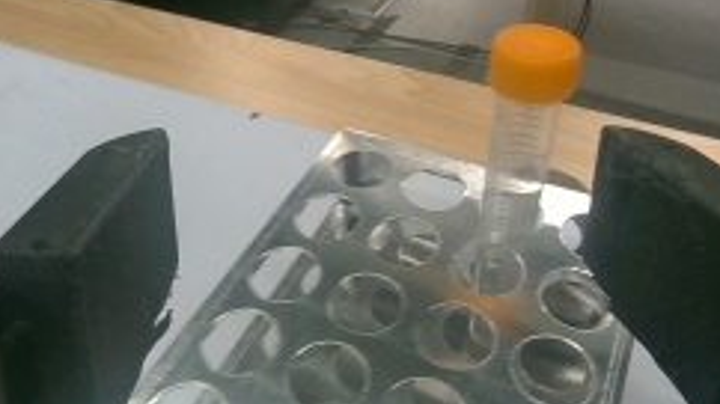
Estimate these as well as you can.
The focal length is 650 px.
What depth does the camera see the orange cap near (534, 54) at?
Close to 15.1 cm.
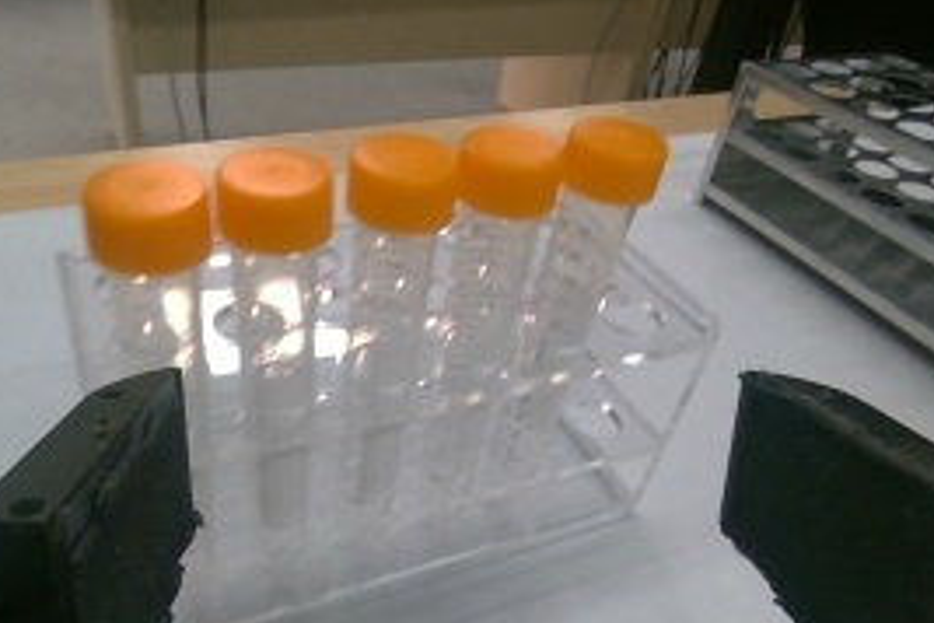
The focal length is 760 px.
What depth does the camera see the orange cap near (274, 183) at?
Close to 12.9 cm.
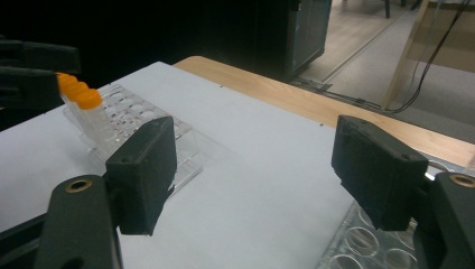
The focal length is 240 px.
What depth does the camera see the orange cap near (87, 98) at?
Close to 22.4 cm.
